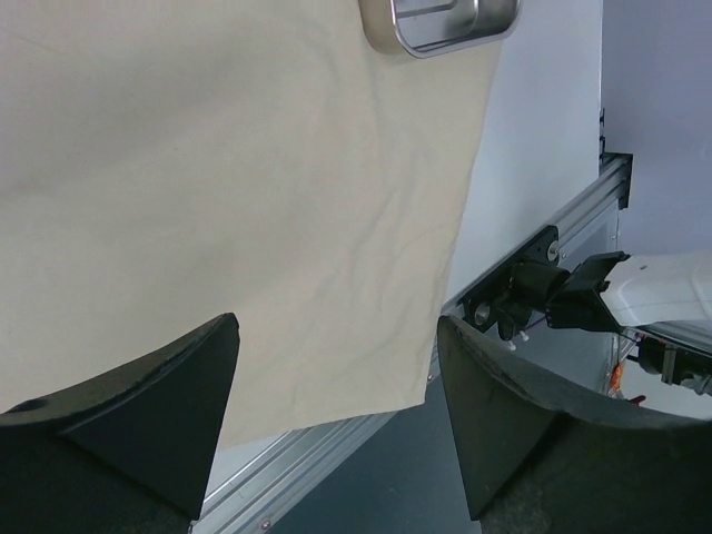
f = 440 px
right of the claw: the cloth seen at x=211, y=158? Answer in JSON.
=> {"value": false}
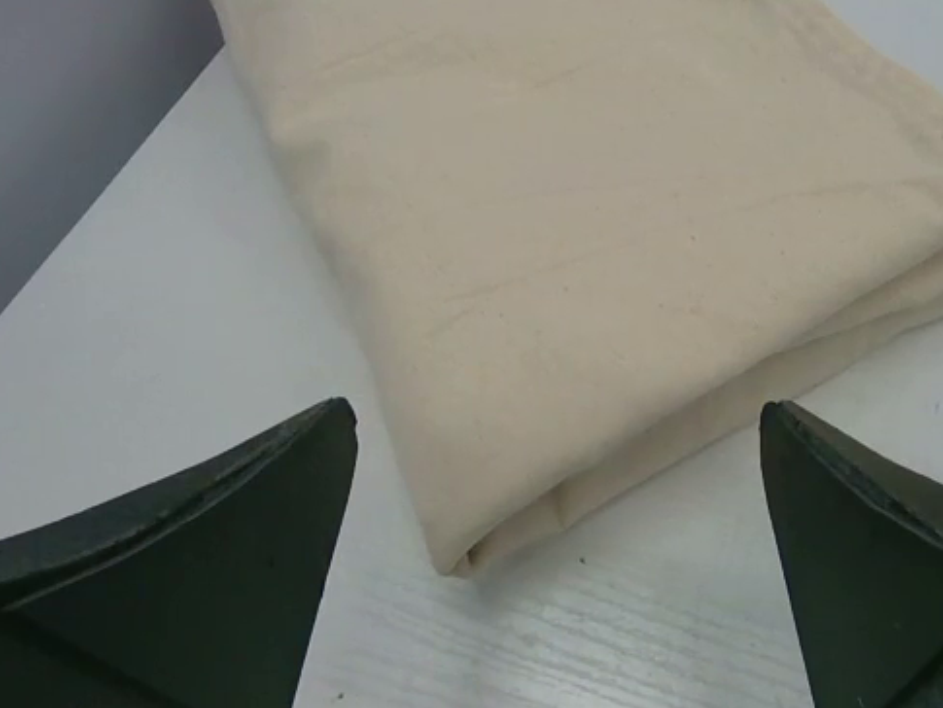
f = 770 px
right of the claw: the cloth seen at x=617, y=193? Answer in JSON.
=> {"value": true}
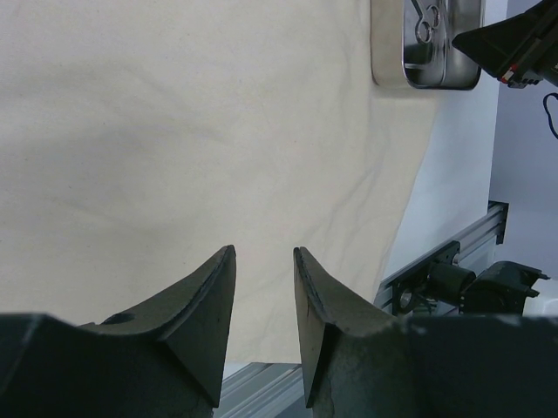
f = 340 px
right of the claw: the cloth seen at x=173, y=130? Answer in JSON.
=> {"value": false}
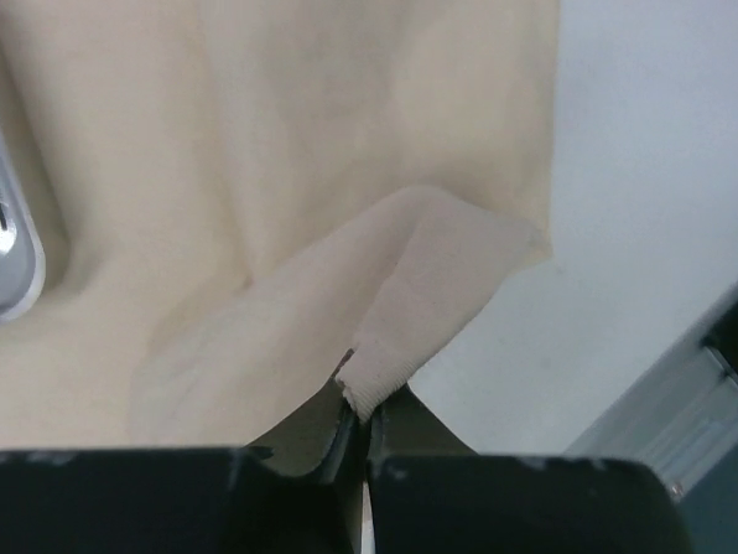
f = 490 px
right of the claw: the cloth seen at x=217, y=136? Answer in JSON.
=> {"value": false}
